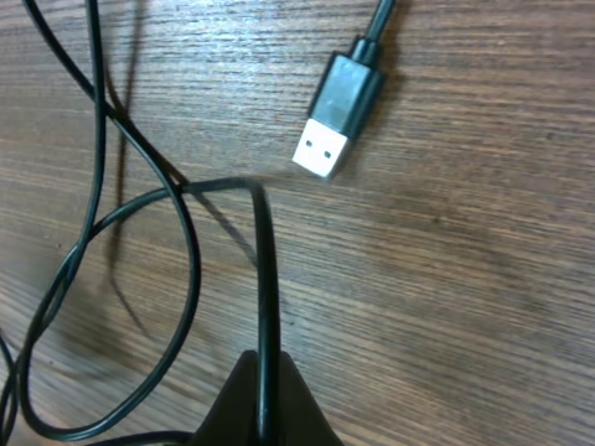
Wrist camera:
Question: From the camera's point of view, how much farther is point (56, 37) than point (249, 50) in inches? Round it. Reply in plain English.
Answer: Point (56, 37) sits 1 in further back.

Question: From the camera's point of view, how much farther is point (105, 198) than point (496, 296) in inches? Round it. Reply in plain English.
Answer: Point (105, 198) sits 2 in further back.

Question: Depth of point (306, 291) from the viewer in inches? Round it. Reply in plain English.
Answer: Approximately 5 in.

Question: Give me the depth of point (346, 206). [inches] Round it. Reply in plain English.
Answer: Estimated at 4 in.

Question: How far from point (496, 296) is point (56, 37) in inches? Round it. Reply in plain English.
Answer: Roughly 6 in.

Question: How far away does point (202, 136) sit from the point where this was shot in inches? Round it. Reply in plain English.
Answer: 5 in from the camera.

